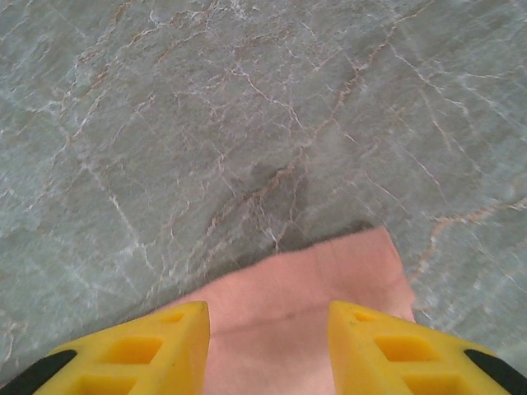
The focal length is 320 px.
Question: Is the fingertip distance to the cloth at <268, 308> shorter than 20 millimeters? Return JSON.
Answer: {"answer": false}

